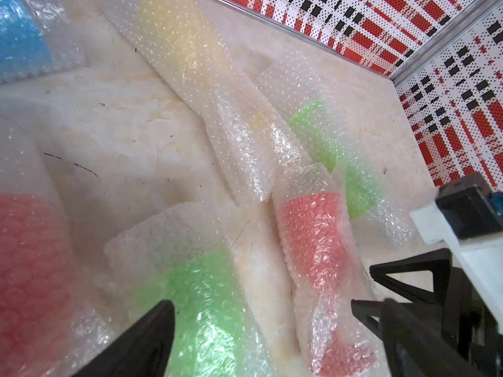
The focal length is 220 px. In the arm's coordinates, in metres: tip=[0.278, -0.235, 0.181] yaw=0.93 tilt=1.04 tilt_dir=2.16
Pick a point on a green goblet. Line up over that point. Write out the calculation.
Green goblet: at (196, 291)
Spot straight below the gripper: (215, 310)
Offset right in the picture ≈ -0.018 m
Offset up in the picture ≈ 0.012 m
Picture right, in the arm's axes = (cos(yaw), sin(yaw)) = (cos(0.93), sin(0.93)) = (0.598, 0.802)
Picture up, in the arm's axes = (-sin(yaw), cos(yaw)) = (-0.802, 0.598)
Move = offset right × picture right + offset up × picture up = -0.018 × (0.598, 0.802) + 0.012 × (-0.802, 0.598) = (-0.020, -0.007) m
Target = tip + move = (0.278, -0.235) + (-0.020, -0.007) = (0.258, -0.242) m
Distance to move = √((-0.020)² + (-0.007)²) = 0.021 m
Lined up before moving (within 0.02 m)? 0.021 ≥ 0.02, so no
